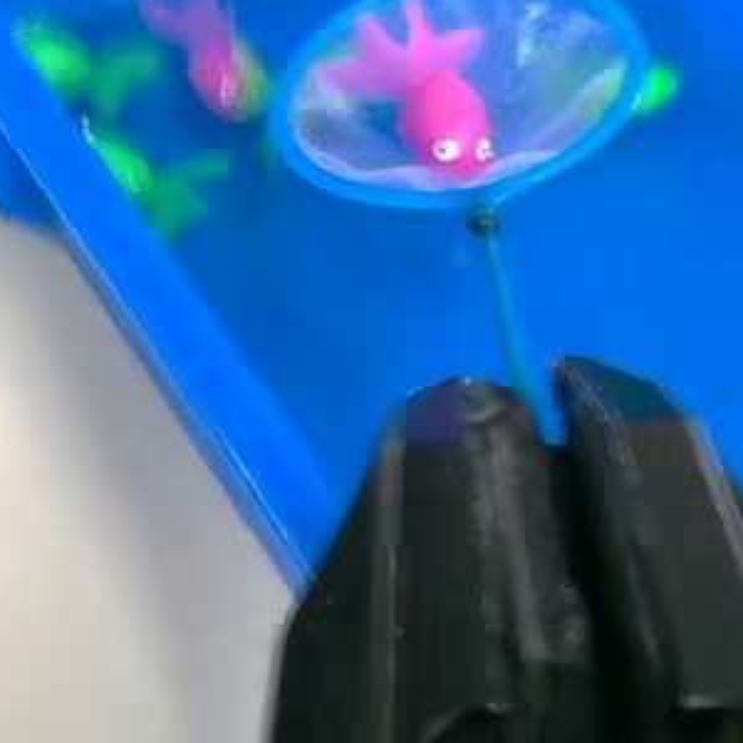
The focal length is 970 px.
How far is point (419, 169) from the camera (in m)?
0.193
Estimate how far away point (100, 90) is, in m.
0.237
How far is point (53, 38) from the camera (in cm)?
24.5
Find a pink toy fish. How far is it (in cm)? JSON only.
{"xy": [442, 122], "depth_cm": 19.4}
